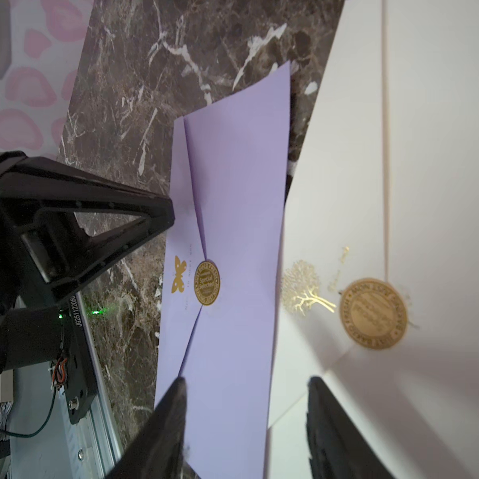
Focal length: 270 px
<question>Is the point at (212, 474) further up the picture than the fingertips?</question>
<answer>No.</answer>
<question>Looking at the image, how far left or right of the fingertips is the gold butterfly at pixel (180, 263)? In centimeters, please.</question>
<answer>Something like 4.8 cm to the left.</answer>
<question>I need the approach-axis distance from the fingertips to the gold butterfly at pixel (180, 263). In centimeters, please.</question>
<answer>That'd be 10.3 cm.</answer>
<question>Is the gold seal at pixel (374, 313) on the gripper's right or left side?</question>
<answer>Right!</answer>
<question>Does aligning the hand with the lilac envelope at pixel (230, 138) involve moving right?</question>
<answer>no</answer>
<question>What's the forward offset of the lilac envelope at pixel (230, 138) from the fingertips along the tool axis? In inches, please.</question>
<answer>Still 4.3 in.</answer>
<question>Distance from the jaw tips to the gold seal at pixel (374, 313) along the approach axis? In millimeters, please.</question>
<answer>Roughly 19 mm ahead of the tips.</answer>
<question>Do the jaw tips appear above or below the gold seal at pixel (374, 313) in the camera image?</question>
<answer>The jaw tips appear below the gold seal at pixel (374, 313) in the camera image.</answer>
